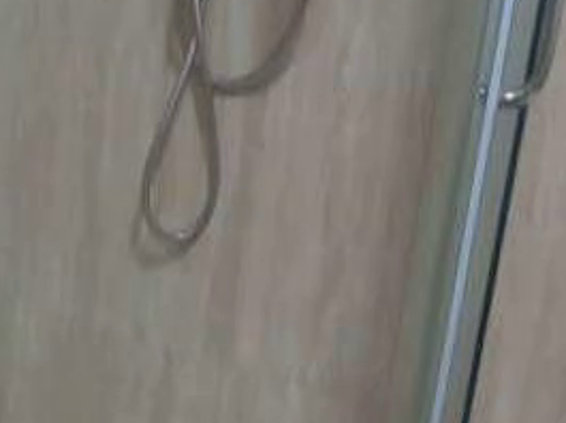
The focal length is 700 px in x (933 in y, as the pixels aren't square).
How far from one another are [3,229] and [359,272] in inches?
23.91

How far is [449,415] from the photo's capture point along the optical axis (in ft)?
2.398

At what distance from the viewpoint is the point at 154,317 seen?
117.4 centimetres

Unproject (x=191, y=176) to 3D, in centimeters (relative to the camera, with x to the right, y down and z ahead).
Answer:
(-14.8, -4.2, 115.0)

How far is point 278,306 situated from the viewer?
1145 mm

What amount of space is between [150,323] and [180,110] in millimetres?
273

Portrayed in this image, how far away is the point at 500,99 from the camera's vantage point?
0.684 metres

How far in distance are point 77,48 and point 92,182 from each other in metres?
0.167

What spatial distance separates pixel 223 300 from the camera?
3.795ft

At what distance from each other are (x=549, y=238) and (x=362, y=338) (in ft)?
1.058

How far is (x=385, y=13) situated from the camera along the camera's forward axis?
1.094 meters

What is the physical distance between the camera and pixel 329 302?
1134mm

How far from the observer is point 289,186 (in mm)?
1131

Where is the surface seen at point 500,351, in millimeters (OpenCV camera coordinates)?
(353, 170, 1101)

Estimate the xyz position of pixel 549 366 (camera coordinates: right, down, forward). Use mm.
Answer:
(433, 188, 1097)

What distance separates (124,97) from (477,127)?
0.660m

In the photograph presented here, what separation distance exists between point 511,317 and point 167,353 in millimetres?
569

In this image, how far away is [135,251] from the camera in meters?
1.170
